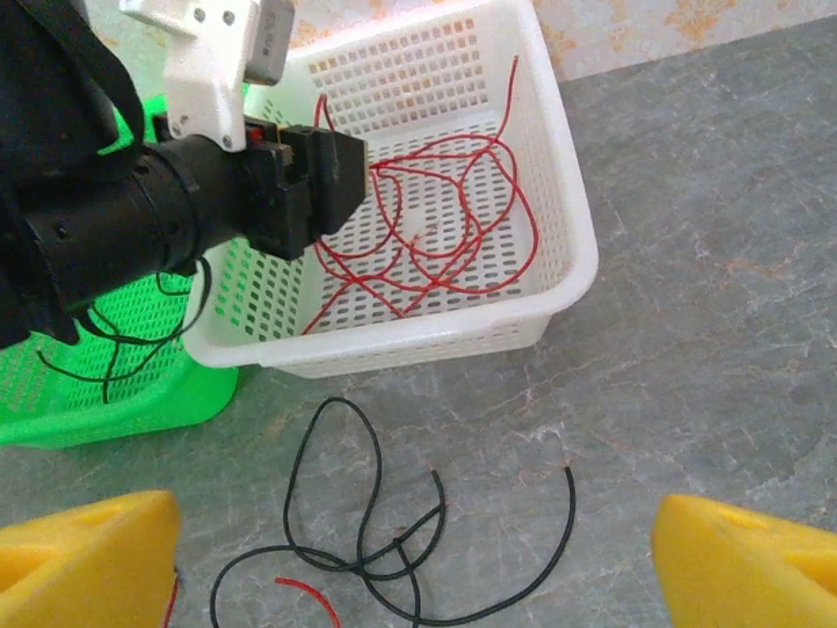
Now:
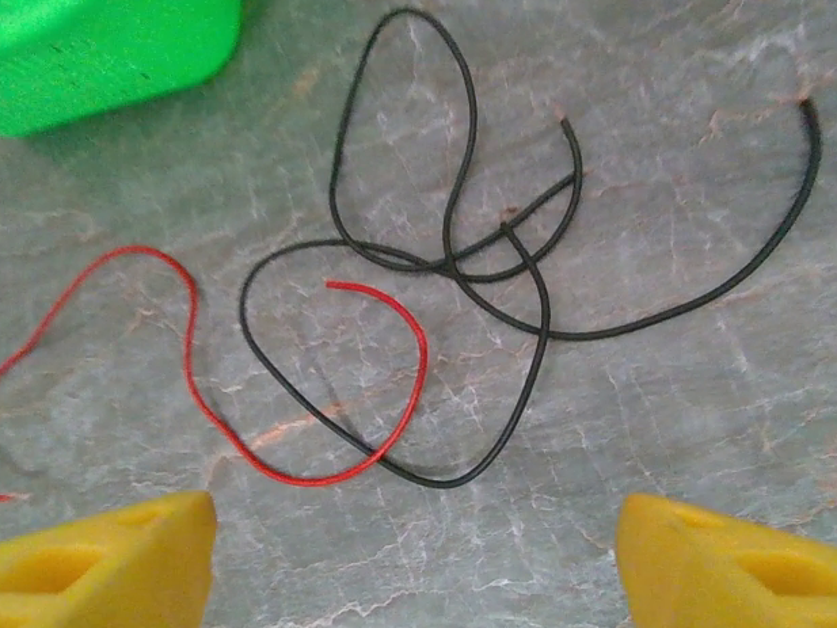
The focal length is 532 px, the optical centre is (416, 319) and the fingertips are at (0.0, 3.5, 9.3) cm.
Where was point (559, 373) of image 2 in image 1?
out of view
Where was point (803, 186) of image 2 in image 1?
[569, 519]
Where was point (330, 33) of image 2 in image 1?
[295, 395]
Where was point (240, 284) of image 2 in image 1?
[213, 577]
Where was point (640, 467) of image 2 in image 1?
out of view
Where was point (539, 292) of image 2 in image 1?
[416, 589]
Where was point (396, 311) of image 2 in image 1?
[321, 603]
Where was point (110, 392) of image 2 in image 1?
out of view
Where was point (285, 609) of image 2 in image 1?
out of view
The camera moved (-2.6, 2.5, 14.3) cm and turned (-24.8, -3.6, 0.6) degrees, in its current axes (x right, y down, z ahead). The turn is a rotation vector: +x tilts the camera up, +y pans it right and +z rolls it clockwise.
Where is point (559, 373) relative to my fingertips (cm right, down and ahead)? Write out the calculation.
In image 1: out of view, so can't triangulate
Estimated depth ≈ 21.0 cm
Right of the camera = (x - centre x) × depth / focal length = (559 - 416) × 21.0 / 532 = 5.6 cm
Down from the camera = (y - centre y) × depth / focal length = (373 - 319) × 21.0 / 532 = 2.1 cm
Offset = (right, down, depth) - fingertips = (5.6, 2.1, 21.0) - (0.0, 3.5, 9.3) = (5.6, -1.4, 11.7) cm
Between the fingers? no
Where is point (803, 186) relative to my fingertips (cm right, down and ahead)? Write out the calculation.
In image 1: (569, 519)
Lens distortion: small
Corrected for the turn = (569, 519) rotated by (24.8, 3.6, -0.6) degrees = (596, 280)
Disparity in x = 596 - 803 = -207 px
Pixels from centre = 596 - 416 = 180 px
Depth = (focal length × move right - pixels from centre × move ahead) / disparity = (532 × (-2.6) - 180 × 14.3) / (-207) = (-1383.2 - 2574) / (-207) = -3957.2 / (-207) = 19.1 cm
Right of the camera ≈ 14.1 cm
Down from the camera ≈ -4.8 cm
Offset = (right, down, depth) - fingertips = (14.1, -4.8, 19.1) - (0.0, 3.5, 9.3) = (14.1, -8.3, 9.8) cm
Between the fingers? no
